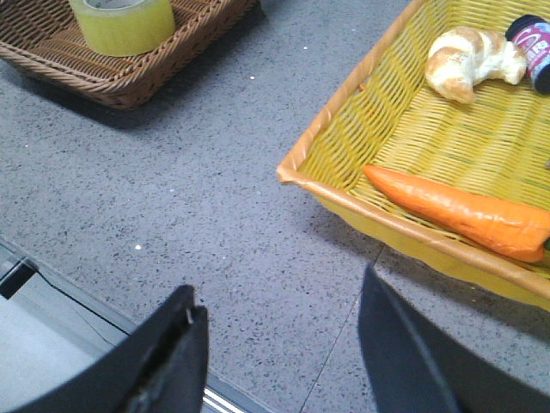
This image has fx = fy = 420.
the dark can located at x=537, y=47 left-right relation to gripper	Right
fingertips to the croissant located at x=468, y=56	0.393 meters
the carrot located at x=460, y=209 lateral position vs fingertips	0.133 meters right
forward gap from the fingertips along the tool axis to the dark can located at x=537, y=47	0.353 meters
the carrot located at x=460, y=209 forward separation from the jaw tips along the tool axis	0.191 meters
Fingers up or down in cam image for the dark can located at x=537, y=47	Up
